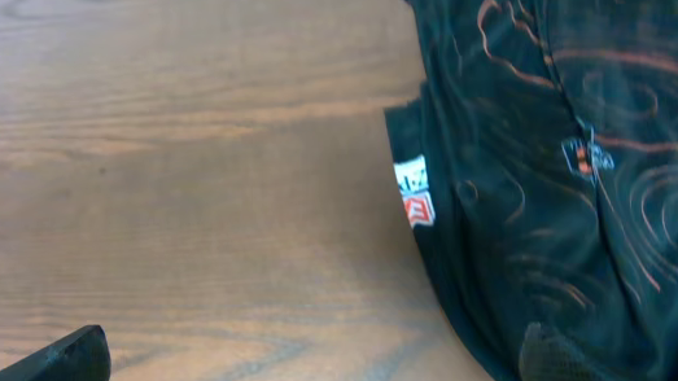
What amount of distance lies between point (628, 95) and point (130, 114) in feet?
1.350

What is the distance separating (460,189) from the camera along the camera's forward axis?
0.289m

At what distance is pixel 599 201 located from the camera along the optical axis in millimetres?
267

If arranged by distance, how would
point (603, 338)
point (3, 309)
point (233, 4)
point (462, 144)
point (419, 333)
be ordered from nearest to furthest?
point (603, 338), point (419, 333), point (462, 144), point (3, 309), point (233, 4)

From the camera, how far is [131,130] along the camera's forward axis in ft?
1.272

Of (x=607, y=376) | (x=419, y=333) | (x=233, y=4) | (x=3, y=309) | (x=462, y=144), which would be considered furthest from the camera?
(x=233, y=4)

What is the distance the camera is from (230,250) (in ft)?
1.045

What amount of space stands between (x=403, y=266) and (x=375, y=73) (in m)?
0.172

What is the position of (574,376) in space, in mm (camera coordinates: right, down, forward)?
(43, 34, 79)

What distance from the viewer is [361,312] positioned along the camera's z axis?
284mm

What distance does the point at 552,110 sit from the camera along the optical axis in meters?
0.306

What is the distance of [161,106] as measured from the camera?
0.394 m

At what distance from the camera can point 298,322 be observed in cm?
28.7

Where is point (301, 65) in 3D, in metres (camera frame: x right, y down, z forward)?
(-0.035, -0.114, 0.387)

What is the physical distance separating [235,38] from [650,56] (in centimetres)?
34.4

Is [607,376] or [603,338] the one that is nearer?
[607,376]

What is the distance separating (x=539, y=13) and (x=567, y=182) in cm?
15.9

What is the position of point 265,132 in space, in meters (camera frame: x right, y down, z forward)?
(-0.064, -0.050, 0.361)

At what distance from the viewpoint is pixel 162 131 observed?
381 millimetres

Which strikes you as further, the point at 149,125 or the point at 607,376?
the point at 149,125

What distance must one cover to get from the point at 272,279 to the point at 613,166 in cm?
23.7

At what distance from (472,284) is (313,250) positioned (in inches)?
4.39

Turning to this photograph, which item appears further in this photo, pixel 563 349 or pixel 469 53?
pixel 469 53
